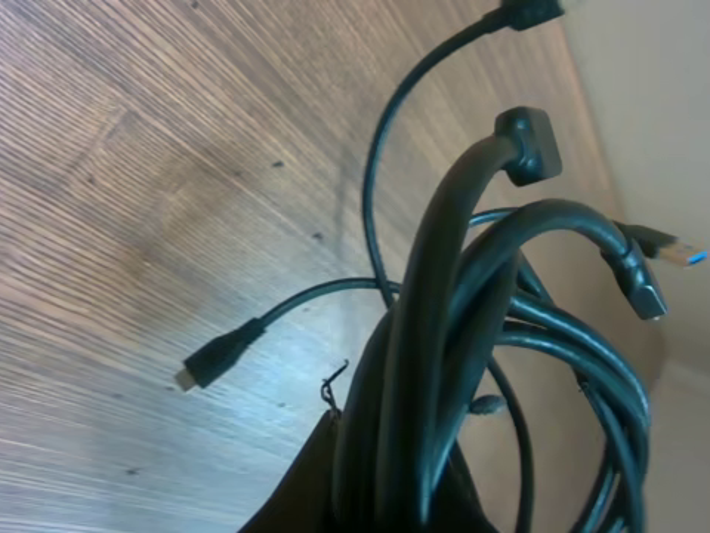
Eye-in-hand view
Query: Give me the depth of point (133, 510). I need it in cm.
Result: 26.2 cm
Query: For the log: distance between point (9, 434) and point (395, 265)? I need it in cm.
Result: 23.2 cm
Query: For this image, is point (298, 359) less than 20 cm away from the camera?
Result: no
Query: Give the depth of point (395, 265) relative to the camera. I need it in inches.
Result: 13.4 in
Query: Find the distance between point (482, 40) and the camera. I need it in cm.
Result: 33.7 cm
